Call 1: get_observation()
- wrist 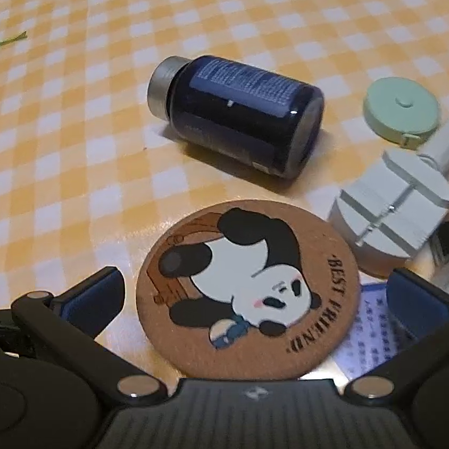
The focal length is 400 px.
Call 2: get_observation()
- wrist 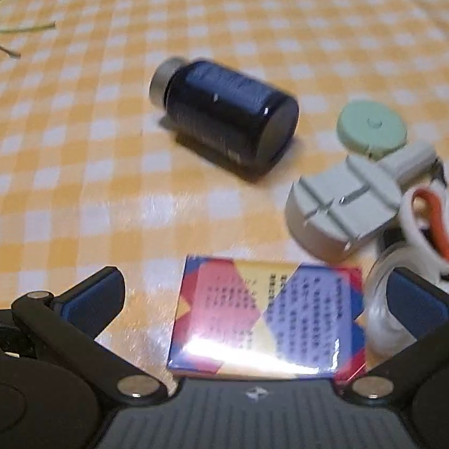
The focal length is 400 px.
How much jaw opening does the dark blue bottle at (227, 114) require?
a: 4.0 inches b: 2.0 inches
b
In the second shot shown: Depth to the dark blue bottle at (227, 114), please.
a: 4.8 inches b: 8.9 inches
b
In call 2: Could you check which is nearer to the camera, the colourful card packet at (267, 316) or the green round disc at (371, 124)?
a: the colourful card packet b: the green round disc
a
